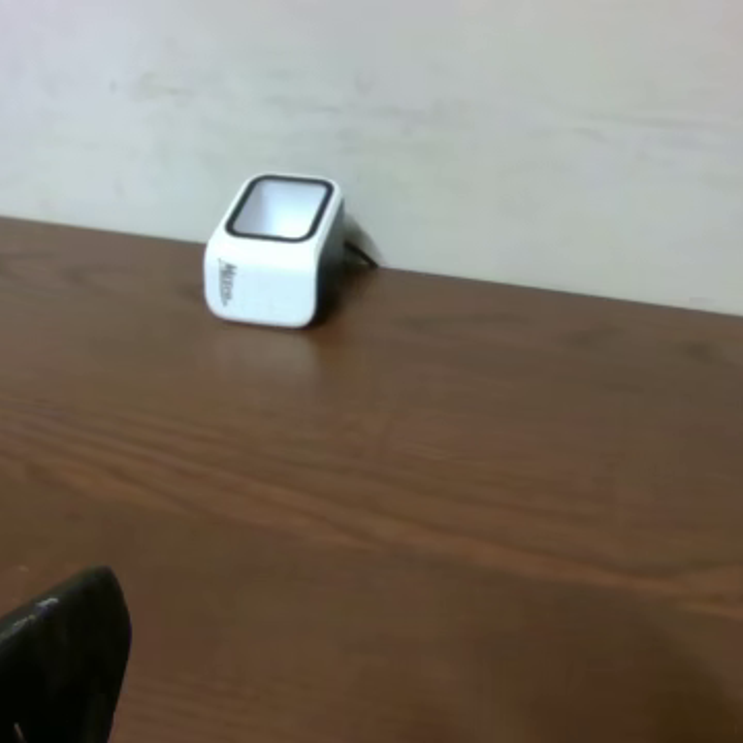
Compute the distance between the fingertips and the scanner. 43.7cm
